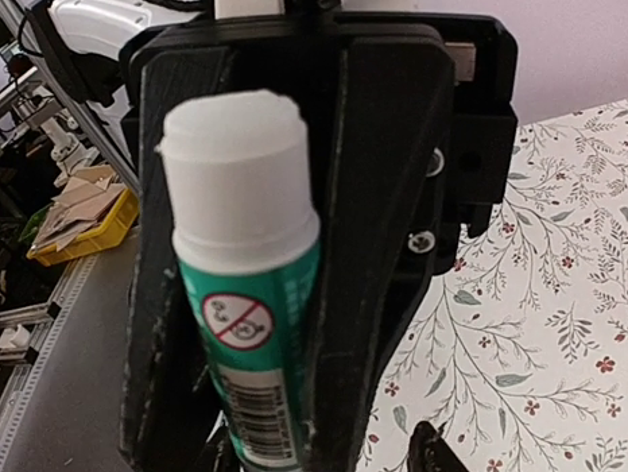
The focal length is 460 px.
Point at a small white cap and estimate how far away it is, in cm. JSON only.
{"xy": [232, 149], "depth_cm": 4.9}
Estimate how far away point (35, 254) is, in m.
0.981
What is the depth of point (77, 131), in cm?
131.3
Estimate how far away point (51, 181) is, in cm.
348.0
